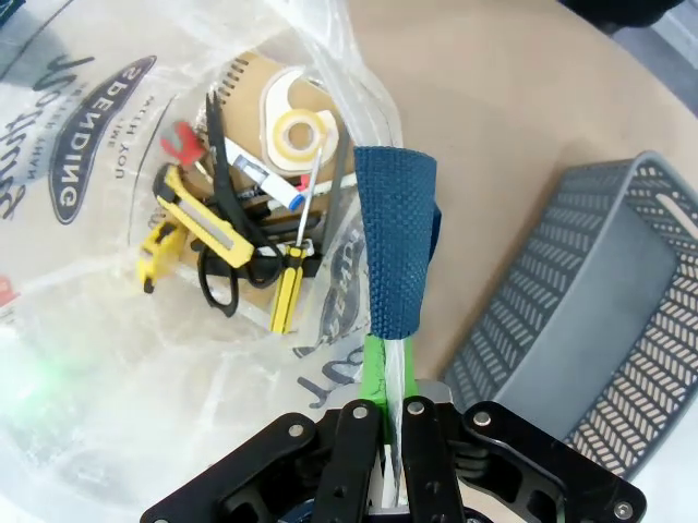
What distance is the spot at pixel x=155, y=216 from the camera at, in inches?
The depth is 12.9 inches.

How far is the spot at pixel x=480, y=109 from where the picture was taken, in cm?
The depth is 35.5 centimeters.

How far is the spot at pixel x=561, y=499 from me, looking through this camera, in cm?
Looks like 6.9 centimeters.

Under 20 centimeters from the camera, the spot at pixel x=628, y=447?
no

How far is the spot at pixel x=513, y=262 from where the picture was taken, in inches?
Its depth is about 14.9 inches.

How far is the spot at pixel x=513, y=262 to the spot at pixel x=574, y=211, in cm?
Best guess: 9.2 centimeters.

